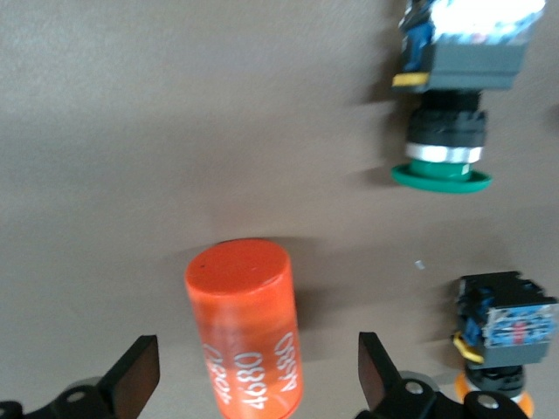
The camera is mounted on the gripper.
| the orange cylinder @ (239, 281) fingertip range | 0.044 metres. |
